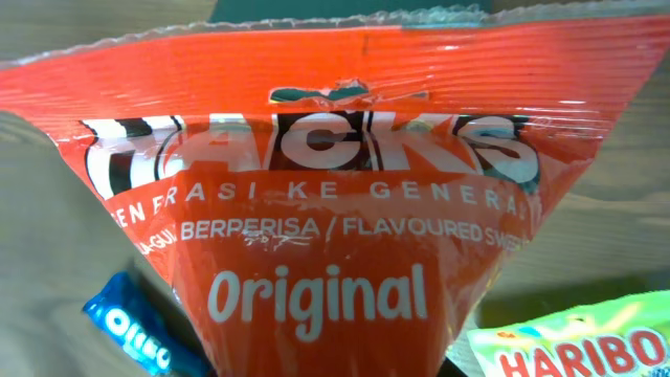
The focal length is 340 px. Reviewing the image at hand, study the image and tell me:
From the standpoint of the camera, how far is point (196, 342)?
1.208 feet

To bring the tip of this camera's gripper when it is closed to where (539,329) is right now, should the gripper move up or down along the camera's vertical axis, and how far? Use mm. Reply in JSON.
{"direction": "down", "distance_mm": 71}

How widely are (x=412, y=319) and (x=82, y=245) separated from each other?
0.470 m

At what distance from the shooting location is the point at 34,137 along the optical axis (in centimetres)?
41.6

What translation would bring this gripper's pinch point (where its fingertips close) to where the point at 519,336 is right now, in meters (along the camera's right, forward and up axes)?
(0.142, 0.160, -0.078)

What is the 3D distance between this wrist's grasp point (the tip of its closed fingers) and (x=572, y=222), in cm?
24.8

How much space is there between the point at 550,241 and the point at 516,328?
72mm

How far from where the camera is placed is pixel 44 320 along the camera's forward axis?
43.4 centimetres

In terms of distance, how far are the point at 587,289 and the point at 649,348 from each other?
0.047m

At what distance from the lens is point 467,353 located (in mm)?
288

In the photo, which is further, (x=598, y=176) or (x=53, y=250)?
(x=53, y=250)

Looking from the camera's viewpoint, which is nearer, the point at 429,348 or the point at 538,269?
the point at 429,348

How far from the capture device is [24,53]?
410 mm

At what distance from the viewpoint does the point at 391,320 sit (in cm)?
6.2

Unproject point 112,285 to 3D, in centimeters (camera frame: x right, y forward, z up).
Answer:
(-23.9, 36.7, -10.7)

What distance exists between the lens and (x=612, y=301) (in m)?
0.237

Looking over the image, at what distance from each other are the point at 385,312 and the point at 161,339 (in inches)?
14.44

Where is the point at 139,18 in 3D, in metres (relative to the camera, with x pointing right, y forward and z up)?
(-0.206, 0.360, 0.180)

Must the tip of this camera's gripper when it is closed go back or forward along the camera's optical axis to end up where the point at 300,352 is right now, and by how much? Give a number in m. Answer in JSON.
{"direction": "back", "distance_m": 0.036}

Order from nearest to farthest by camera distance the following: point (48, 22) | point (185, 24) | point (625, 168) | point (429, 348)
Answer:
point (429, 348)
point (625, 168)
point (185, 24)
point (48, 22)

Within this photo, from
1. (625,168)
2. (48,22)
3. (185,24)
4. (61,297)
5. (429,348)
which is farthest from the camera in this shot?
(61,297)

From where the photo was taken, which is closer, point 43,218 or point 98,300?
point 98,300

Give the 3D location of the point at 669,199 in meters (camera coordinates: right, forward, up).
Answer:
(0.242, 0.242, -0.009)

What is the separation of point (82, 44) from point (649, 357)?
0.597m

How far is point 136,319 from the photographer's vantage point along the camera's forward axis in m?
0.351

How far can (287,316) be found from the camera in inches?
2.42
